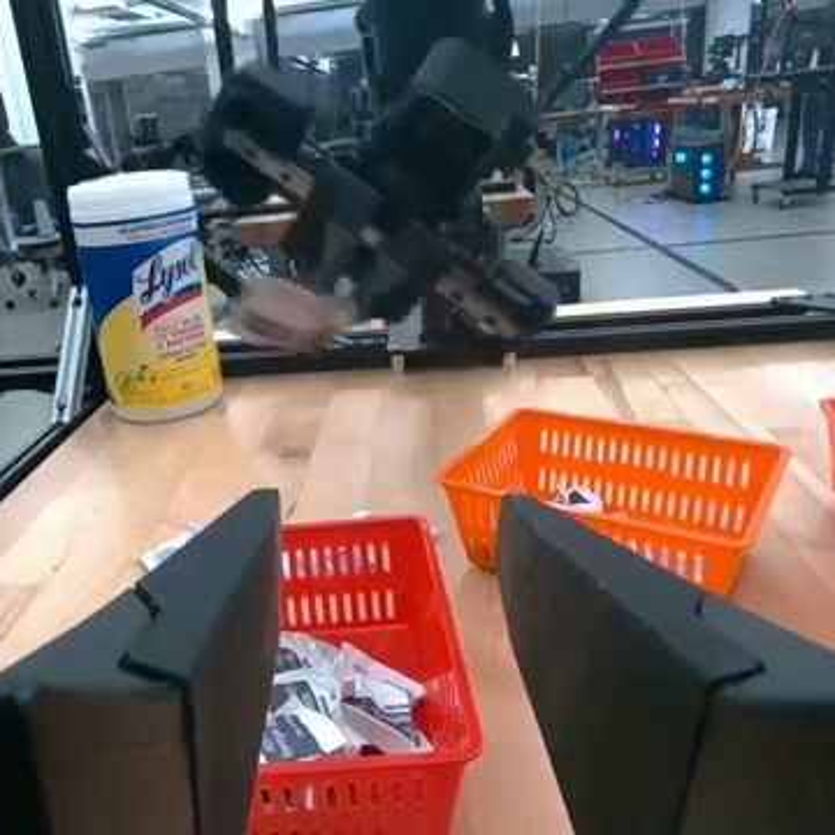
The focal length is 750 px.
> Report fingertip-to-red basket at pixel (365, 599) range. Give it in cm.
Approximately 28cm
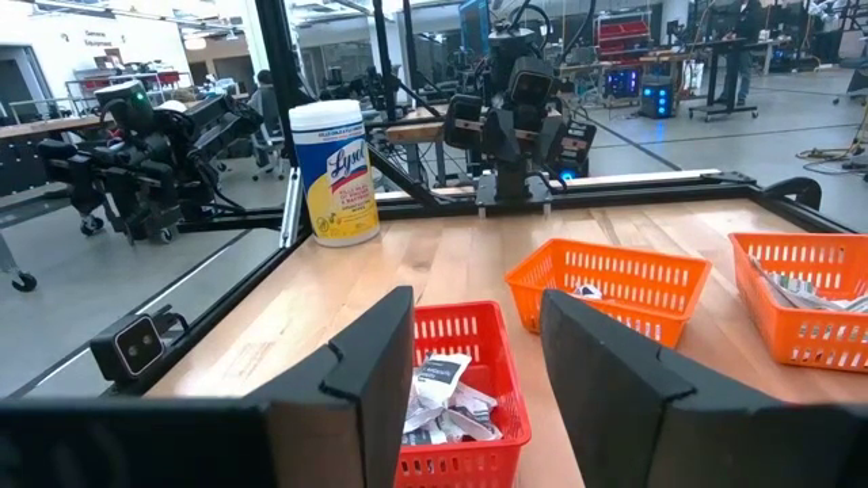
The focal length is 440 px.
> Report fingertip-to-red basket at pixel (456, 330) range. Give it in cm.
Approximately 27cm
